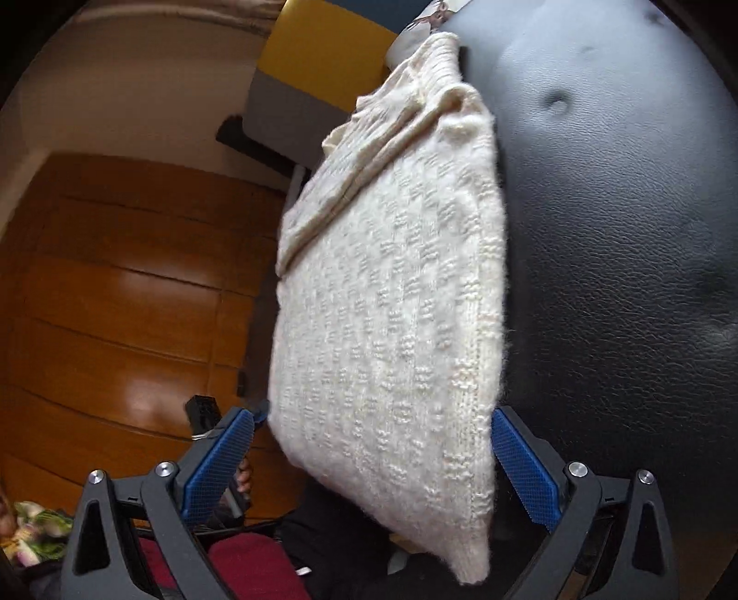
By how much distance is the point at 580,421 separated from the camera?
0.266 feet

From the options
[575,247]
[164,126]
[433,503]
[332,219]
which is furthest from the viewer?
[164,126]

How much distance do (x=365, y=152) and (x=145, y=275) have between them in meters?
1.440

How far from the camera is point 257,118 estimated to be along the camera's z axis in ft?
3.121

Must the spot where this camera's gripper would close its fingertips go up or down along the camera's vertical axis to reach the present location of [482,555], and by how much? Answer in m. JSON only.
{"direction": "down", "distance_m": 0.079}

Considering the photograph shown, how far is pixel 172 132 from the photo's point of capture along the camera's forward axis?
1067mm

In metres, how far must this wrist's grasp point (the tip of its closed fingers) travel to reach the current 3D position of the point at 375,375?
0.059

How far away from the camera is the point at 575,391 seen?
0.086m

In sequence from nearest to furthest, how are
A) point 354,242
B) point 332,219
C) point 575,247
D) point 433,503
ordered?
point 575,247, point 433,503, point 354,242, point 332,219

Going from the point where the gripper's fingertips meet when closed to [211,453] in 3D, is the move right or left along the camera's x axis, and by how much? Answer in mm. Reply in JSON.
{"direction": "left", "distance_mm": 51}

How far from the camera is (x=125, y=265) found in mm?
1085

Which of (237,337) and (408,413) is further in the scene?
(237,337)

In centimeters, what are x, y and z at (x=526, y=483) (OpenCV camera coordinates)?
(5.3, 5.4, 7.3)

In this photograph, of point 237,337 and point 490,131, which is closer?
point 490,131

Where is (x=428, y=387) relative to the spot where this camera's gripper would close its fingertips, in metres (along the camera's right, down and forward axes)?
(0.031, -0.003, 0.015)

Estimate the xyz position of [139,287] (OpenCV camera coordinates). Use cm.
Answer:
(-117.3, -18.0, 111.1)

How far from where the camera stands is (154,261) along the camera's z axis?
3.854 ft

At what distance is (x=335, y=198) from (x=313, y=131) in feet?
3.109

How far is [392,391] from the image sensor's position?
170 mm

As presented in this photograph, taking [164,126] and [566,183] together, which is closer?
[566,183]

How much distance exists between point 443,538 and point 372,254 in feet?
0.692

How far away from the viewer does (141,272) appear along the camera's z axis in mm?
1123

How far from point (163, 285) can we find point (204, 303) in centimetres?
25.5

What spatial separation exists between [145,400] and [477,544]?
1.476m

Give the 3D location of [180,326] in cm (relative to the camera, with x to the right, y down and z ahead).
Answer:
(-92.4, 1.7, 119.1)

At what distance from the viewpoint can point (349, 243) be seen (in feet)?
0.917

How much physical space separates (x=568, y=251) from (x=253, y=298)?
1.482 m
